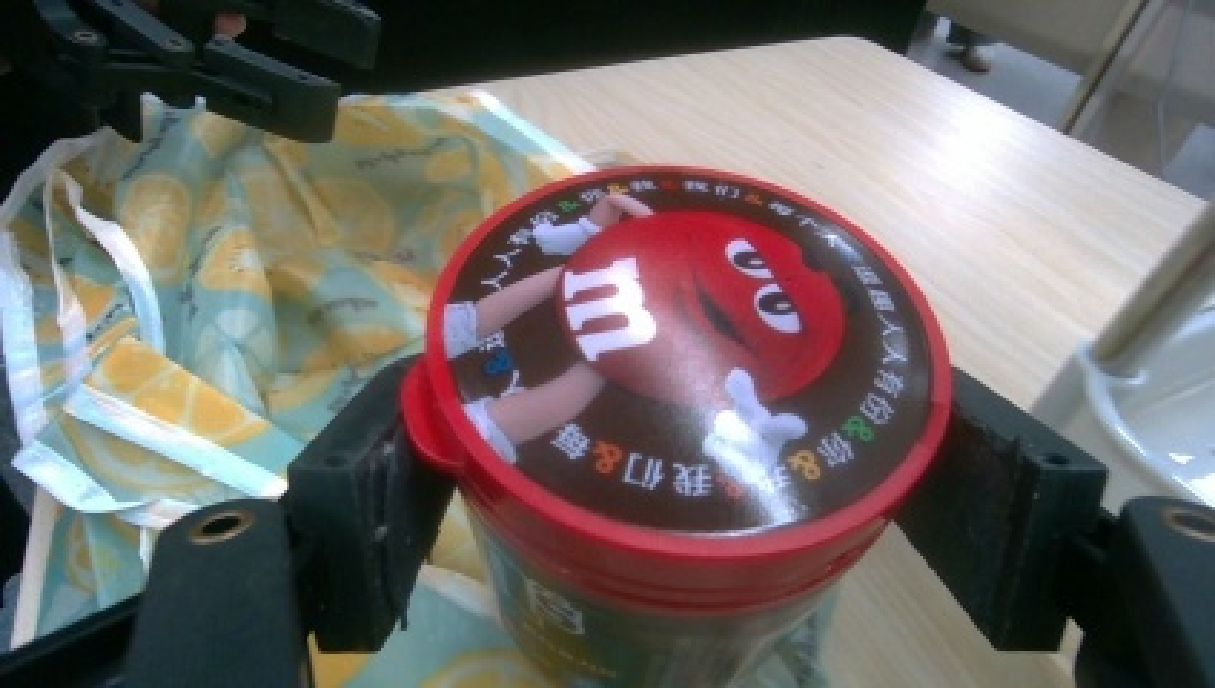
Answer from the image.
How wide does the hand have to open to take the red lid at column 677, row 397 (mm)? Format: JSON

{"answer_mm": 61}

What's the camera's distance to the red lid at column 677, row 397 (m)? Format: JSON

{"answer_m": 0.071}

